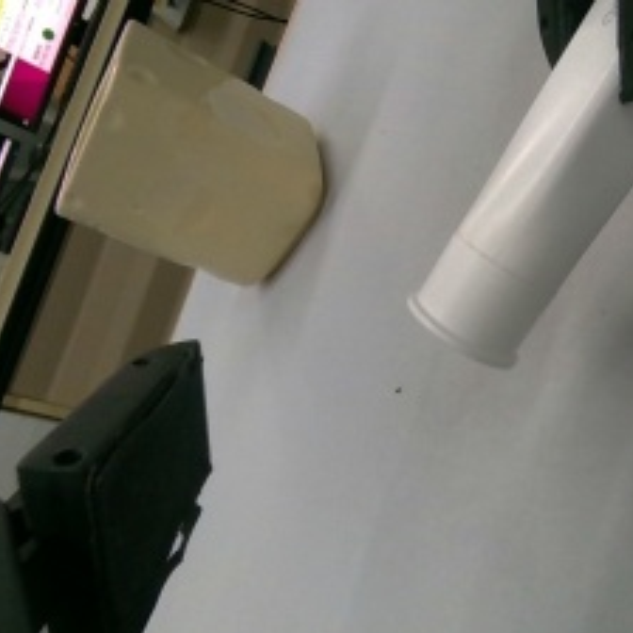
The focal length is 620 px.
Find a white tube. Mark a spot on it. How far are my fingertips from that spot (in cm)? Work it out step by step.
Where the fingertips would meet: at (417, 379), depth ≈ 11.4 cm
White tube: at (586, 142), depth ≈ 10.9 cm
Ahead = object depth − fingertip depth = 10.9 − 11.4 = -0.5 cm
Right of the fingertips ≈ 3.0 cm
Down from the fingertips ≈ -4.2 cm
Total distance = √(ahead² + right² + down²) = √((-0.5)² + 3.0² + (-4.2)²) = 5.2 cm
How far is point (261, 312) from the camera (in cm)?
33.7
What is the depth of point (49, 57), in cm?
158.0
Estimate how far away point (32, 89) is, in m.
1.580
